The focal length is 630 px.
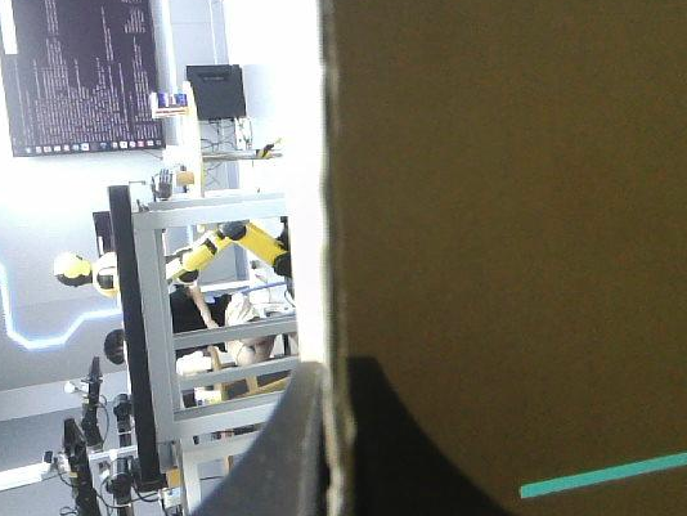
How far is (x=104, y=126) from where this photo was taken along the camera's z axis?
3817mm

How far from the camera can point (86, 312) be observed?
396.6 cm

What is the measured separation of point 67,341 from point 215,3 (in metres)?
2.280

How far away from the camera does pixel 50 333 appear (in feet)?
12.905

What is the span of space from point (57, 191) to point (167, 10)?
1.270 m

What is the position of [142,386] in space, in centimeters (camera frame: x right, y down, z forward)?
(-37.5, 24.0, 119.2)

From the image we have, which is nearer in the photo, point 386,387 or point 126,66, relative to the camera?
point 386,387

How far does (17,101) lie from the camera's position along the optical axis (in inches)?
144.14

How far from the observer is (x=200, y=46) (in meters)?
3.859

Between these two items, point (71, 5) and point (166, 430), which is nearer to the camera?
point (166, 430)

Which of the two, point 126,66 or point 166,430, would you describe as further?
point 126,66

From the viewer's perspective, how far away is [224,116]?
3.533 metres

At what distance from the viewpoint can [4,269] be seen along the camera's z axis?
3.801m

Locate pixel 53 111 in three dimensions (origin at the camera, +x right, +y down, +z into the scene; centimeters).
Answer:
(-171.0, -86.7, 372.4)

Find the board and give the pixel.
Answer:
(530, 218)

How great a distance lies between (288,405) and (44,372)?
4335 millimetres

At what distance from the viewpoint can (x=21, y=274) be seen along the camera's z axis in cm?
383.1
